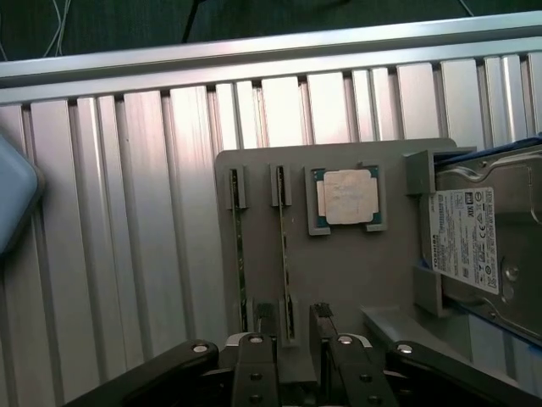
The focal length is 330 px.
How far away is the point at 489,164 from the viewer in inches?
7.53

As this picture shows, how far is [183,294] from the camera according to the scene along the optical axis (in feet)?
0.93

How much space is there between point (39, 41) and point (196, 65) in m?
1.18

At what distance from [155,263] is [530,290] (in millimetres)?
257

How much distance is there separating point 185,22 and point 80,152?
3.302ft

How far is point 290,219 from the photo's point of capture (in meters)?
0.28

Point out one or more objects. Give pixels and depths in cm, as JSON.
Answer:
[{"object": "gray holder", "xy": [346, 272], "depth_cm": 28.0}, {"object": "ram", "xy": [284, 255], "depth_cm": 27.1}, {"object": "bench", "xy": [128, 212], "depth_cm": 28.4}]

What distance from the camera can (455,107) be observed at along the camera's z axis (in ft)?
0.95

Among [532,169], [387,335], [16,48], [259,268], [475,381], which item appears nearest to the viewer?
[475,381]

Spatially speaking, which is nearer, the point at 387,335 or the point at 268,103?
the point at 387,335

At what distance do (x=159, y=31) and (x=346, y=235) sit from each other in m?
1.11

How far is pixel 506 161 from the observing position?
176 millimetres

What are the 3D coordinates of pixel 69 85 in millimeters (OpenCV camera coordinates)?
(-171, -105, 282)

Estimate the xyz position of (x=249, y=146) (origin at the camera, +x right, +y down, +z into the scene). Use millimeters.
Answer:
(-18, -52, 285)

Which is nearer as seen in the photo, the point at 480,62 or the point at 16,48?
the point at 480,62

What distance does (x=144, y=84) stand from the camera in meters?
0.28

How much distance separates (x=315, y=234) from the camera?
26.9 centimetres

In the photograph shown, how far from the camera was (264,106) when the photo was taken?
0.29 m
